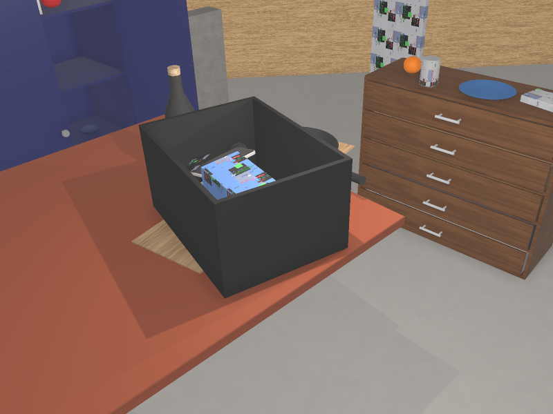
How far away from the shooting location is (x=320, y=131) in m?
1.594

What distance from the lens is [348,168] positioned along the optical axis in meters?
1.079

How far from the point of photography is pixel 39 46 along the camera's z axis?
184.6 centimetres

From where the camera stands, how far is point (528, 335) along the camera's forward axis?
79.01 inches

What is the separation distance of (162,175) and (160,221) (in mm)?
158

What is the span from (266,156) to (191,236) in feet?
1.128

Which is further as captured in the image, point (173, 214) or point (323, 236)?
point (173, 214)

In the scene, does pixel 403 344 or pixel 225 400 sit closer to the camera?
pixel 225 400

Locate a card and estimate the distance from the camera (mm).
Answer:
(196,162), 1281 mm

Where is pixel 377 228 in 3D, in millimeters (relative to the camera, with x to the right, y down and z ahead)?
(233, 50, 1255)

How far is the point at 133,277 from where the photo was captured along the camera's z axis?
3.723ft

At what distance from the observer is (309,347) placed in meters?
1.991

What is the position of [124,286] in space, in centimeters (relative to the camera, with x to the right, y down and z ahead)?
(-31.0, 16.2, 111.2)

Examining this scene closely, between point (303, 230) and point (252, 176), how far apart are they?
148 millimetres

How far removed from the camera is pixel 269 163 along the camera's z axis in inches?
54.44

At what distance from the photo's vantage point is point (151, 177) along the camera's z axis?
1.285m

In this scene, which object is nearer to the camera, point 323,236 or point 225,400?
point 323,236

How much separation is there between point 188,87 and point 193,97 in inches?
1.65
